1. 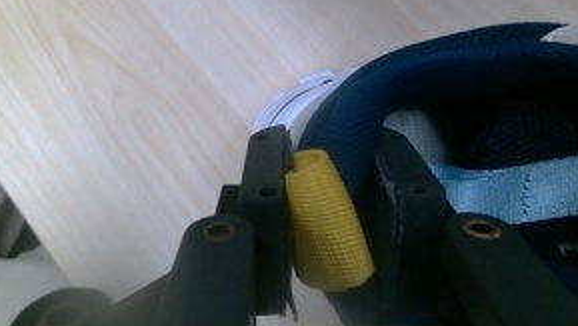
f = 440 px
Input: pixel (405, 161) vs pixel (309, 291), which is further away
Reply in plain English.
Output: Of pixel (405, 161) and pixel (309, 291), the one sitting further away is pixel (309, 291).
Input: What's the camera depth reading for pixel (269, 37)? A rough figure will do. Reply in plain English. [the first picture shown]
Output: The depth of pixel (269, 37) is 183 millimeters.
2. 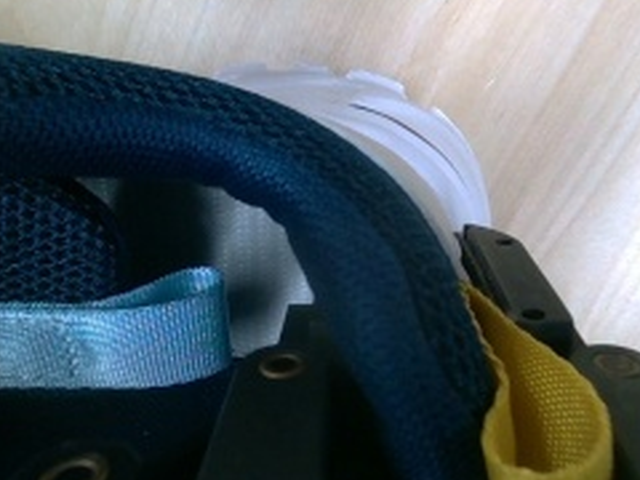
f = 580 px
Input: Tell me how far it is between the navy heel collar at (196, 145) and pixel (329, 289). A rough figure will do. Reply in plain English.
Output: The Euclidean distance from the navy heel collar at (196, 145) to pixel (329, 289) measures 25 millimeters.
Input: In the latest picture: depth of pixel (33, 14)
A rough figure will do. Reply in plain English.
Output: Pixel (33, 14) is at a depth of 168 millimeters.
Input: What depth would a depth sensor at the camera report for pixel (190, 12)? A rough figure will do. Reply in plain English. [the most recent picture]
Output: The z-distance from the camera to pixel (190, 12) is 165 millimeters.
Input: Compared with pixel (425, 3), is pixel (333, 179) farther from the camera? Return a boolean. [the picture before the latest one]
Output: false
